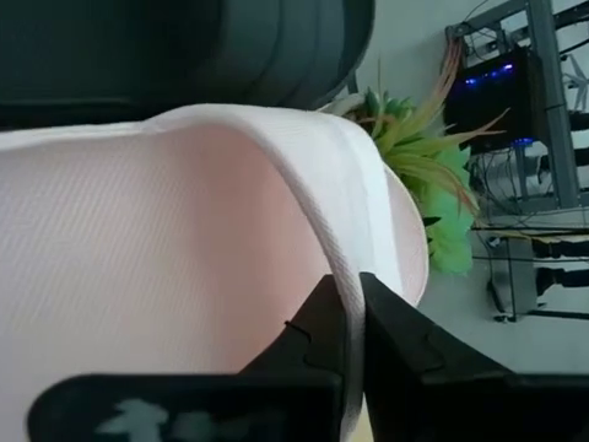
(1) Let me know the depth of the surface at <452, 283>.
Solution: 87.9 inches.
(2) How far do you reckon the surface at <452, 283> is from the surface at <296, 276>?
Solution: 90.7 inches.
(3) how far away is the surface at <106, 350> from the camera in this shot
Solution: 5.0 inches.
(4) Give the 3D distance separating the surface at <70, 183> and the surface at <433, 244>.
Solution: 6.9 inches.
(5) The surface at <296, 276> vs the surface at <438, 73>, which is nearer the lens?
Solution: The surface at <296, 276>.
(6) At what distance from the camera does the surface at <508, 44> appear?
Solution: 88.3 inches.
